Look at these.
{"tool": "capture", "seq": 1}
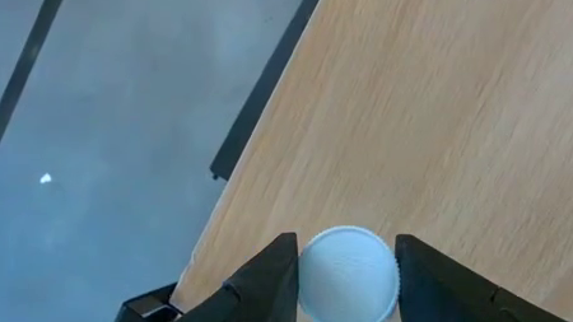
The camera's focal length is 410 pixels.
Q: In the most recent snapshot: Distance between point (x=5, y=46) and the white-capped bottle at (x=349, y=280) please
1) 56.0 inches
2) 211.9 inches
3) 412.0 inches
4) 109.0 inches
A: 1
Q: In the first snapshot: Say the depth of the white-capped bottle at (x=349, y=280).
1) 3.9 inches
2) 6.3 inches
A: 1
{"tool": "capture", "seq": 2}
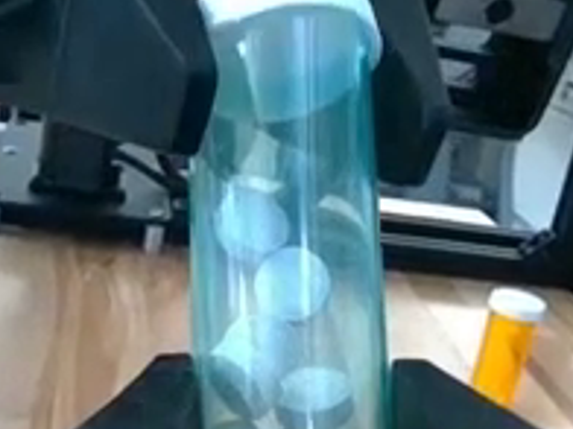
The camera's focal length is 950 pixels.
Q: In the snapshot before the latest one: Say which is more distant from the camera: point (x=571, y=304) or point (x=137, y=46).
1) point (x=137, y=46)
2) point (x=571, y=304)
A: 1
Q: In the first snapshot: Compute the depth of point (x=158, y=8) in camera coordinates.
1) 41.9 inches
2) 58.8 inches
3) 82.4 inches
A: 1
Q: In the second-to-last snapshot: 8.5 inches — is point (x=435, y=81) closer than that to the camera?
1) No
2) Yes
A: 2
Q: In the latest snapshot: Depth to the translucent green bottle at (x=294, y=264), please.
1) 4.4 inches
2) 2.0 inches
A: 1
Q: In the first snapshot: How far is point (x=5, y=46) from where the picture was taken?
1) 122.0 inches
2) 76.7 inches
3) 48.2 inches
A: 3
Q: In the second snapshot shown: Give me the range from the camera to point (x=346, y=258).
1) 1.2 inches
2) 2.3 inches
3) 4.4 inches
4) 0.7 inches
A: 3
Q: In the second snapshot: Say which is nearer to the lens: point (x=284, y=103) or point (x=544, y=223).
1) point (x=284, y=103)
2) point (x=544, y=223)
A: 1
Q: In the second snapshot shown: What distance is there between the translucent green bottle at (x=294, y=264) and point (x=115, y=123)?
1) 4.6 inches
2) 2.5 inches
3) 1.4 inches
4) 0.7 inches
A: 3
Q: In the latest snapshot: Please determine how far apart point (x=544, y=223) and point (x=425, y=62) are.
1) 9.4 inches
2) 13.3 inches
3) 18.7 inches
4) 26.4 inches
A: 4
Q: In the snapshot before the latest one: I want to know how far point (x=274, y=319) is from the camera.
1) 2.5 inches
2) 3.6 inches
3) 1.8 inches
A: 1
